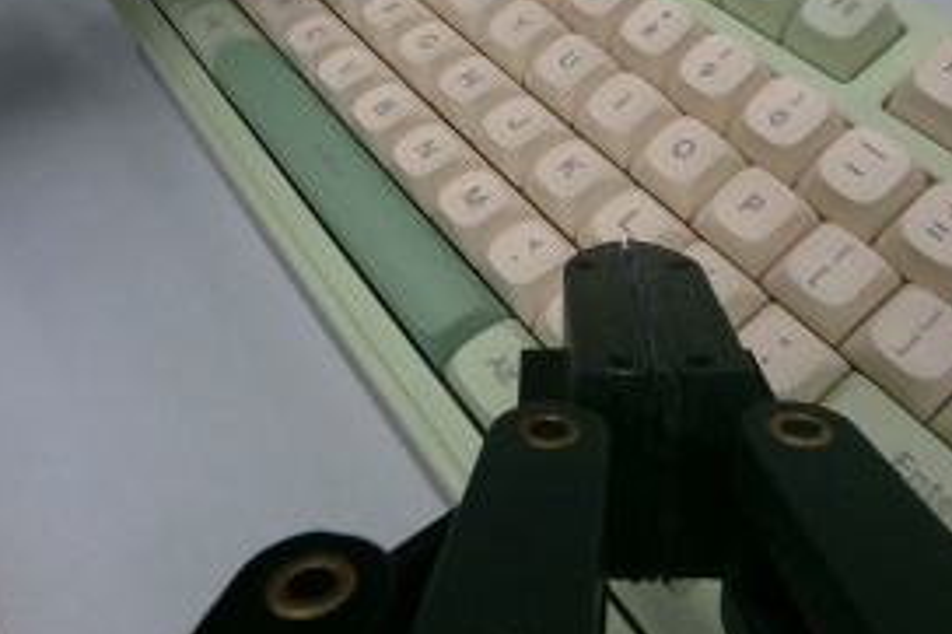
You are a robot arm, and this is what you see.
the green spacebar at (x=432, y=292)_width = 1.7 centimetres.
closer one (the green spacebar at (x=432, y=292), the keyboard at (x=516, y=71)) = The green spacebar.
